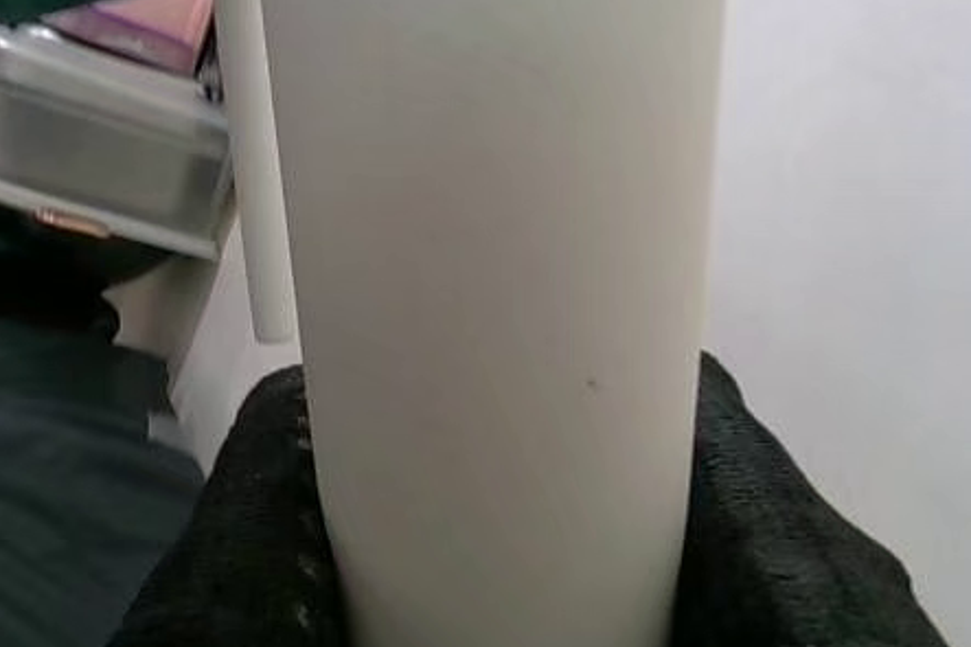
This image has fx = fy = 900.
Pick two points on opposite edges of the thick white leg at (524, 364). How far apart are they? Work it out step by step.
True span: about 2.7 cm
Edge pixels: (305, 364), (698, 364)
Apparent span = 698 - 305 = 393 px
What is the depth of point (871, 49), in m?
0.305
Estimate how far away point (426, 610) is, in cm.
6.2
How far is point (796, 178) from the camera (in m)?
0.319
